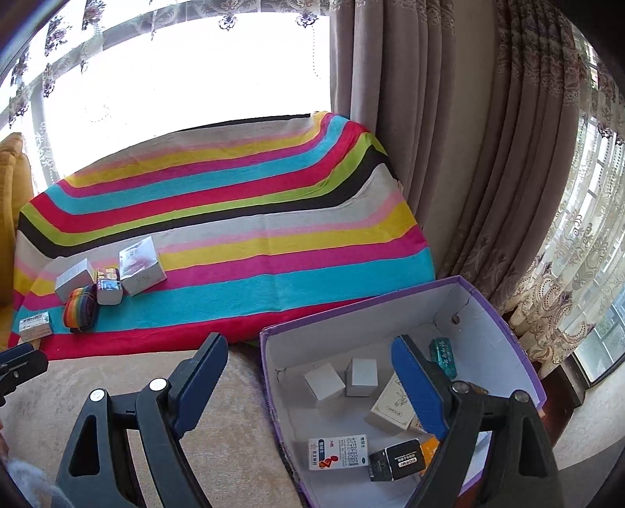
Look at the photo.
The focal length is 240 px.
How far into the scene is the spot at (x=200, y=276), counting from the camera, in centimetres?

Maybe 32.0cm.

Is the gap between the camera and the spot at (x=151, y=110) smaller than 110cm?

Yes

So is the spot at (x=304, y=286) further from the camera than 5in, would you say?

Yes

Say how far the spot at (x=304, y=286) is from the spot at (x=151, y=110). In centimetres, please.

That's roughly 69.5cm.

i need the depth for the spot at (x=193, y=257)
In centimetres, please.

Roughly 35.1cm.

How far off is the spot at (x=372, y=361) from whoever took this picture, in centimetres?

Approximately 29.5cm.

